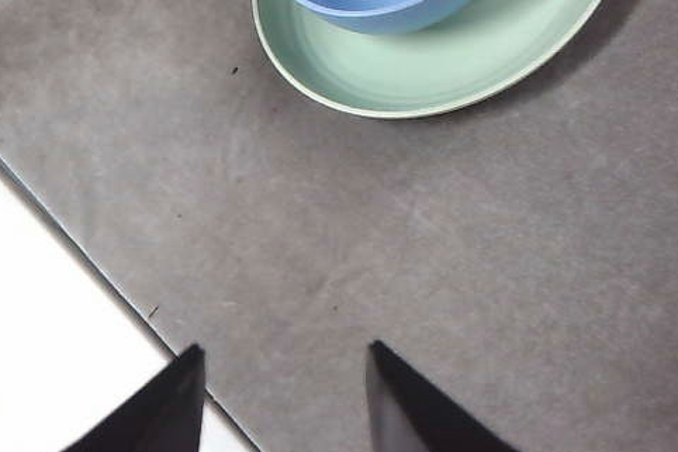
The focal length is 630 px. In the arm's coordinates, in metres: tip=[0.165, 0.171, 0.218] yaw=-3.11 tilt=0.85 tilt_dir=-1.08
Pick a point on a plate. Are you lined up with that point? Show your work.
Plate: pixel (539, 3)
Where the gripper would land if lowered vertically: (476, 421)
Error right in the picture ≈ 0.053 m
Error up in the picture ≈ 0.198 m
Picture right, in the arm's axes = (cos(yaw), sin(yaw)) = (cos(-3.11), sin(-3.11)) = (-1.000, -0.032)
Picture up, in the arm's axes = (-sin(yaw), cos(yaw)) = (0.032, -1.000)
Move = error right × picture right + error up × picture up = 0.053 × (-1.000, -0.032) + 0.198 × (0.032, -1.000) = (-0.047, -0.200) m
New position = tip + move = (0.165, 0.171) + (-0.047, -0.200) = (0.118, -0.029) m
Length of the move = √((-0.047)² + (-0.200)²) = 0.205 m
Lined up (within 0.02 m)? 0.205 ≥ 0.02, so no
